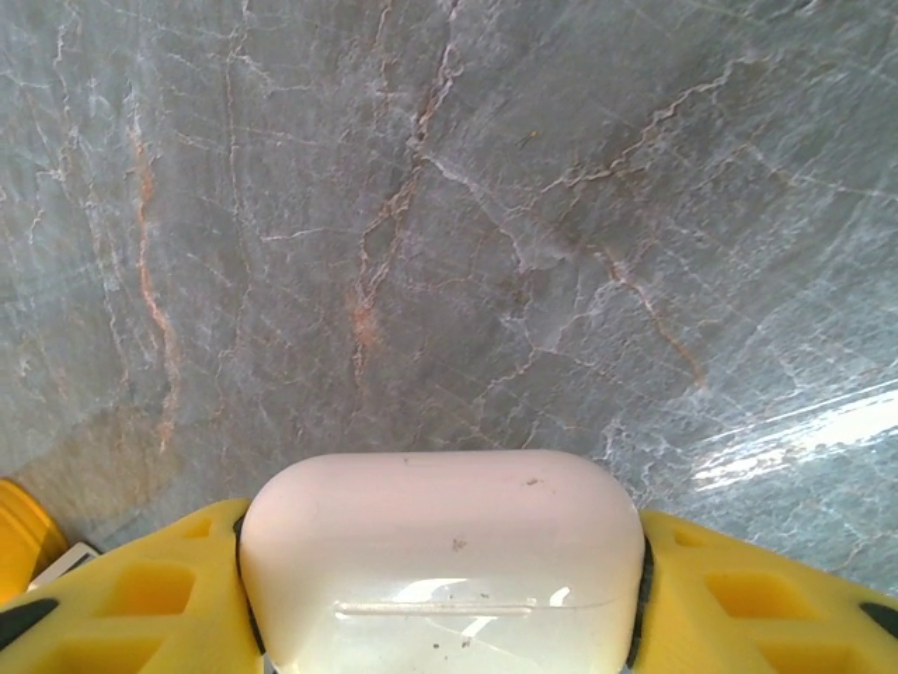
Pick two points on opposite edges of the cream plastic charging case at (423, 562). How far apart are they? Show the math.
Real span ≈ 5.2 cm
Edge pixels: (242, 562), (641, 562)
Apparent span = 641 - 242 = 399 px
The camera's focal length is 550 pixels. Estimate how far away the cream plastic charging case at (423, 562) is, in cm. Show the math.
Depth = focal length · real span / apparent span = 550 · 5.2 / 399 = 7.2 cm
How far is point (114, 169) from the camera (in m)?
0.203
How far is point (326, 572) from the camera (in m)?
0.071
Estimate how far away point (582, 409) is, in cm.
15.5
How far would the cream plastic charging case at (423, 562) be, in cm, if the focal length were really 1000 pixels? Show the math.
Depth = focal length · real span / apparent span = 1000 · 5.2 / 399 = 13.0 cm
